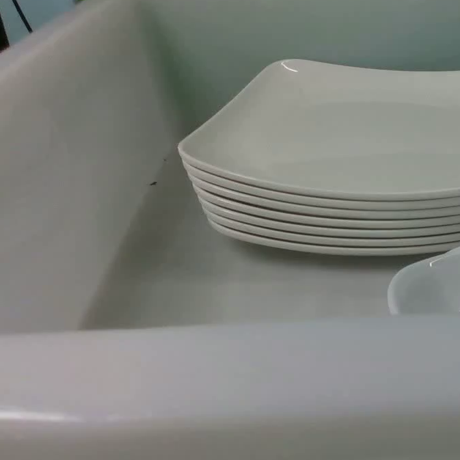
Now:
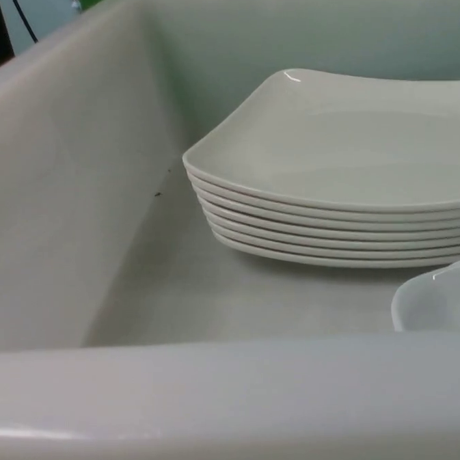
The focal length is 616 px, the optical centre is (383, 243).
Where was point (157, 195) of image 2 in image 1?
[154, 185]
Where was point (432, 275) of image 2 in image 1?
[429, 262]
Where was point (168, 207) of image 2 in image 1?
[165, 197]
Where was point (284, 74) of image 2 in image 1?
[281, 65]
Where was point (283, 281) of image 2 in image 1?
[280, 270]
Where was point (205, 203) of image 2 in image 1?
[201, 191]
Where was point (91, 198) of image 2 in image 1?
[86, 186]
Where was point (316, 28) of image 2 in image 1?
[313, 18]
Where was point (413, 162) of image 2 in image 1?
[411, 151]
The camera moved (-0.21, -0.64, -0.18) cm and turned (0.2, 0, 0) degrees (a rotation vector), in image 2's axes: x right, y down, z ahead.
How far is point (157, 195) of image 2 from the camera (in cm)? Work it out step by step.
Same point in image 1: (154, 185)
Lens distortion: small
With the camera's turn undone = (154, 185) rotated by (-0.2, 0, 0) degrees = (154, 187)
Disparity in y = 187 - 195 = -8 px, too small to triangulate
Depth: about 53.6 cm
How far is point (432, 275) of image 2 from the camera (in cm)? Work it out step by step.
Same point in image 1: (429, 262)
Lens distortion: small
With the camera's turn undone = (429, 262) rotated by (-0.2, 0, 0) degrees = (429, 264)
Disparity in y = 264 - 275 = -11 px
Pixels from centre = 264 - 243 = 21 px
Depth = (focal length * move down - pixels from centre * move ahead) / disparity = (616 * (-0.64) - 21 * (-0.18)) / (-11) = (-394.24 - (-3.78)) / (-11) = -390.46 / (-11) = 35.5 cm
